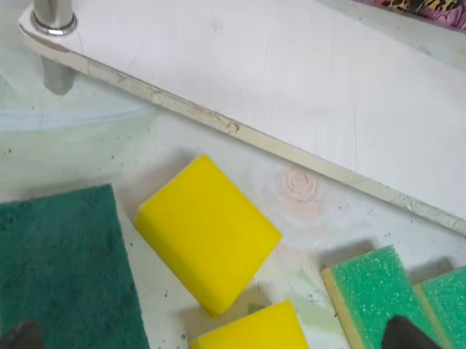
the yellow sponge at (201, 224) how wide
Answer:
Maybe 8.4 cm.
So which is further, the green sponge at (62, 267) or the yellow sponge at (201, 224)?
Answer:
The yellow sponge sits farther back.
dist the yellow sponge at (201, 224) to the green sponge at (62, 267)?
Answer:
I get 9.0 cm.
